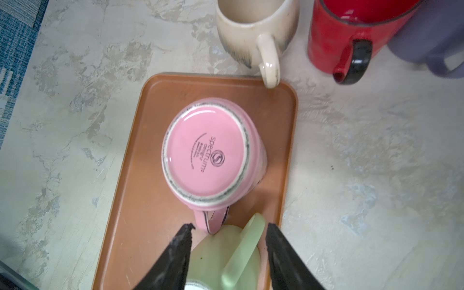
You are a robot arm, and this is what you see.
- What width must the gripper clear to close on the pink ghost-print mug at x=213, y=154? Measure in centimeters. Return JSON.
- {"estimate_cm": 8.2}
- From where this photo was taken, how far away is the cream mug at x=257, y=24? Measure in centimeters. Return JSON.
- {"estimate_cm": 16.5}
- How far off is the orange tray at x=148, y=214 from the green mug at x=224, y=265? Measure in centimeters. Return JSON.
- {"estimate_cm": 17.6}
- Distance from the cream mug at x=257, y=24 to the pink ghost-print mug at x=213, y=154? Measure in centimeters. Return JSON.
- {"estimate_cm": 13.3}
